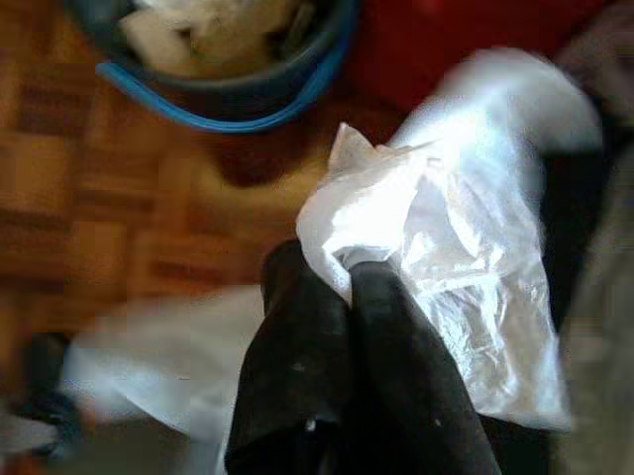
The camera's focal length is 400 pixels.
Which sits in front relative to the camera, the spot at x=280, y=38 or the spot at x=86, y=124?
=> The spot at x=280, y=38.
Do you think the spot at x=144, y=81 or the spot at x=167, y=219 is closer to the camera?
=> The spot at x=144, y=81.
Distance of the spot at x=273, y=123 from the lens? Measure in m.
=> 0.473 m.
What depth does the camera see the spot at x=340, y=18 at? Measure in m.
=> 0.423 m.
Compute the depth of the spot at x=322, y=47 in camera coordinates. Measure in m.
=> 0.415 m.
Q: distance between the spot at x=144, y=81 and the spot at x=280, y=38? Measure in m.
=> 0.173 m.
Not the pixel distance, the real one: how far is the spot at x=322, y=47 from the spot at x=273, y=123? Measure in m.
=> 0.103 m.
